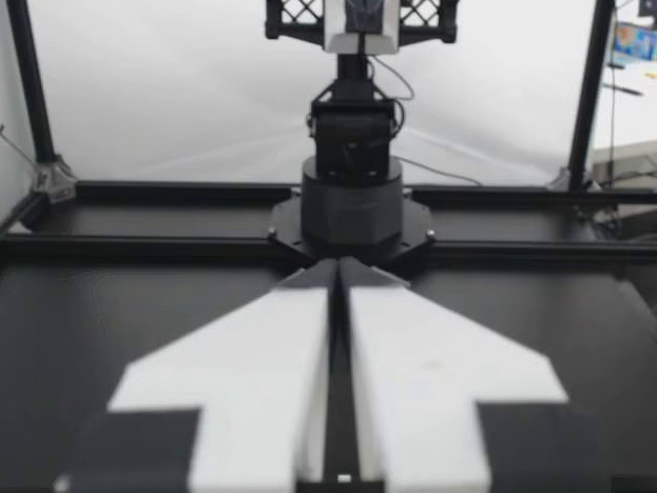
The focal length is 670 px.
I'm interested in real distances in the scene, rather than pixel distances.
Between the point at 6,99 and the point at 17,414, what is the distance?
1.524 feet

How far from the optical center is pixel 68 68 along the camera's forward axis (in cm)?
93.7

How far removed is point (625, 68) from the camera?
1.57 m

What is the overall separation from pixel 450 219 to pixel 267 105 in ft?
1.11

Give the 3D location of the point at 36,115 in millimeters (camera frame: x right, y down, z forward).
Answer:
(-390, -176, 910)

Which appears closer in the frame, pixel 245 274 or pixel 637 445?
pixel 637 445

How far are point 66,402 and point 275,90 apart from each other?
58.2 cm

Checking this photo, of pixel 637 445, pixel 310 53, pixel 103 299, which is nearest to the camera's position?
pixel 637 445

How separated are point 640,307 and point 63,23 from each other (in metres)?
0.80

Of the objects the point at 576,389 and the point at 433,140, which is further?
the point at 433,140

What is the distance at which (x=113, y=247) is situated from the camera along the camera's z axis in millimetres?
800

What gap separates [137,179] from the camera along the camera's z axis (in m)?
1.03

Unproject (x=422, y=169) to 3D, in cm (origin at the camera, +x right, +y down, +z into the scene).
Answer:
(14.4, -11.9, 102.8)

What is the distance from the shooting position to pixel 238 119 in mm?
1017

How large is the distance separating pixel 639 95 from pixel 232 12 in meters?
0.89

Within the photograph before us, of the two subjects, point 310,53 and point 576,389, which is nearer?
point 576,389

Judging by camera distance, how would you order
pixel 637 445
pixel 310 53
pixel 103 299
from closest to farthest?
pixel 637 445
pixel 103 299
pixel 310 53

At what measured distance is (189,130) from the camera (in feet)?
3.32

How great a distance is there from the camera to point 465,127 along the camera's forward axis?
0.99 metres

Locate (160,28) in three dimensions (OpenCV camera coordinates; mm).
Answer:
(-231, -301, 934)

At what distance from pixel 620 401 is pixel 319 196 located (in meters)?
0.37

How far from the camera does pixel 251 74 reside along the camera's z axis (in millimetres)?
984

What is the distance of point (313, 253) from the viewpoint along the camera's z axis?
75.2 cm
